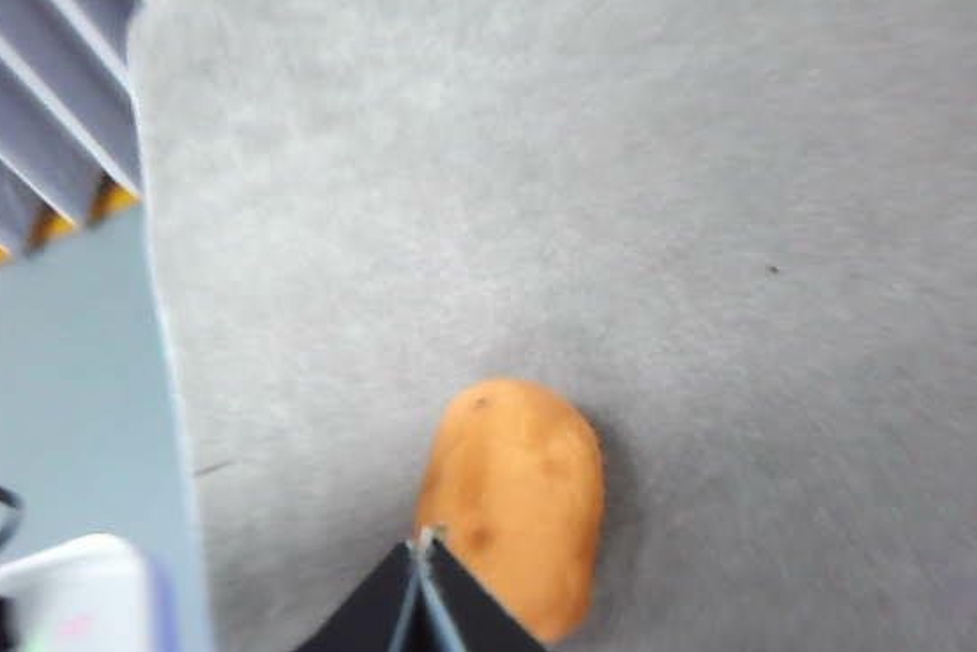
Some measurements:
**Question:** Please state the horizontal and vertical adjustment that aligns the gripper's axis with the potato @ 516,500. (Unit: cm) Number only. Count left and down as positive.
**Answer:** (-2.7, 4.0)

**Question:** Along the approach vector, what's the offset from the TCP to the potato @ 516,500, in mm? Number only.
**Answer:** 95

